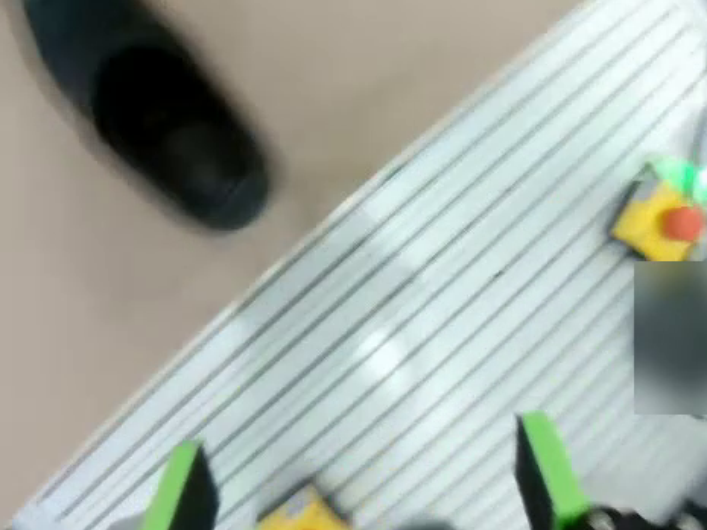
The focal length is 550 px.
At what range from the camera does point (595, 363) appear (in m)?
0.591

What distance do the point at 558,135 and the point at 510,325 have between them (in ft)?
0.693

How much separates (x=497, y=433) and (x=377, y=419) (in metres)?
0.140

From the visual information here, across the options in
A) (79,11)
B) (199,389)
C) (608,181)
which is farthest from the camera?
(608,181)

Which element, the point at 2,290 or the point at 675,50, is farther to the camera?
the point at 675,50

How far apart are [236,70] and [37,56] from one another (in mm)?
157

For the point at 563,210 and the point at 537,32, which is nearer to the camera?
the point at 537,32

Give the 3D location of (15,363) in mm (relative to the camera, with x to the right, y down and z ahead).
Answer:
(-260, 74, 366)

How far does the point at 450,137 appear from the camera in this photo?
0.539 m

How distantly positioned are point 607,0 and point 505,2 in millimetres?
255

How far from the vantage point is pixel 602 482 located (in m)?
0.613

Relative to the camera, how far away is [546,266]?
568 millimetres

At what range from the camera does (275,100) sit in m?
0.380

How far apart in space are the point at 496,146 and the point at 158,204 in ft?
1.122

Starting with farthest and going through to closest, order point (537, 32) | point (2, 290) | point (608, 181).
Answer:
point (608, 181) → point (537, 32) → point (2, 290)

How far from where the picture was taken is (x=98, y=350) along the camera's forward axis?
0.375 meters

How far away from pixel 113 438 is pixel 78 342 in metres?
0.197

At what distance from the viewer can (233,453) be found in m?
0.539

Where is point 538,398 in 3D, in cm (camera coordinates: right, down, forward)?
(20.8, 14.9, 58.4)

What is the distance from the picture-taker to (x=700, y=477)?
0.639 metres

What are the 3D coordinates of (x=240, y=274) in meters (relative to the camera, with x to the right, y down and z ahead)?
(-0.080, 0.006, 0.387)

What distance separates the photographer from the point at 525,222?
0.559 metres

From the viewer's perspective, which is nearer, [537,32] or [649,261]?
[537,32]
